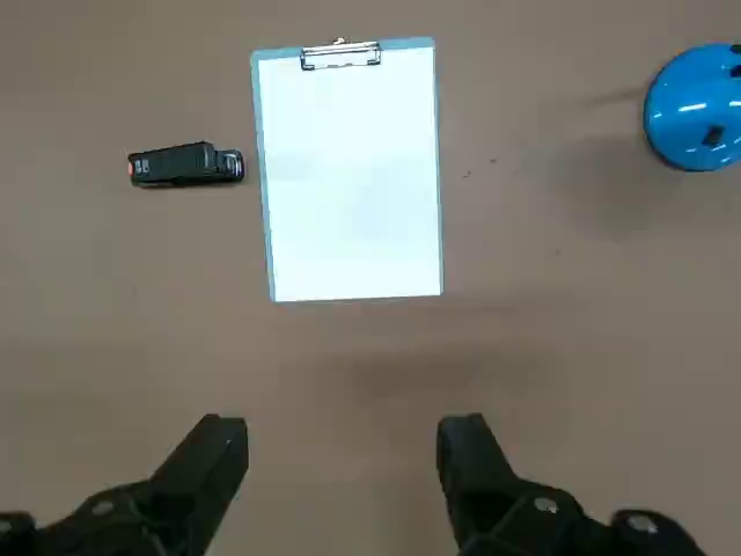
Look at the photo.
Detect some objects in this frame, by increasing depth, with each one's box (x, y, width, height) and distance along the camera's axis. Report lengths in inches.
blue helmet: [644, 44, 97, 127]; 19.8 in
blue clipboard: [251, 38, 192, 264]; 21.4 in

